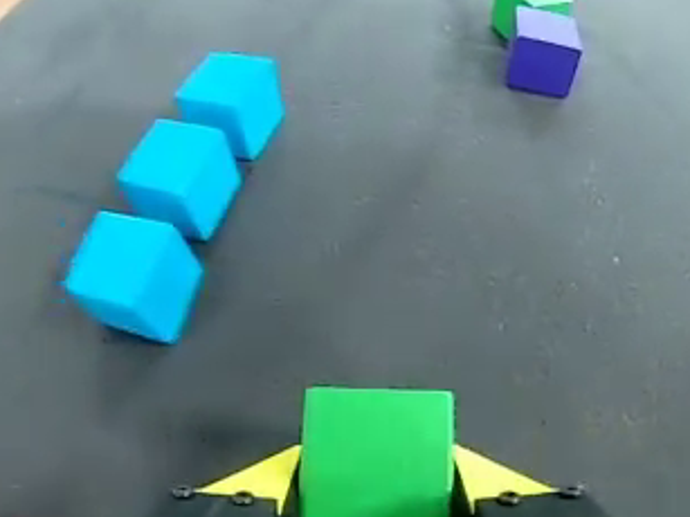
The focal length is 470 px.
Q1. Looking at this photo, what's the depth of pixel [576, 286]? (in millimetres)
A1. Roughly 153 millimetres.

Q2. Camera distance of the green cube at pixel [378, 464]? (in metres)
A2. 0.09 metres from the camera.

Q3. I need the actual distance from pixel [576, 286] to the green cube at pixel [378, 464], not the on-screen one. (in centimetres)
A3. Somewhere around 10 centimetres.

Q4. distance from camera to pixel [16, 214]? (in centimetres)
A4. Approximately 19 centimetres.

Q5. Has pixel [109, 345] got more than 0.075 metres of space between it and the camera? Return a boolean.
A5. True

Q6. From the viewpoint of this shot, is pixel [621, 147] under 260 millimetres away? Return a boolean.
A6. True

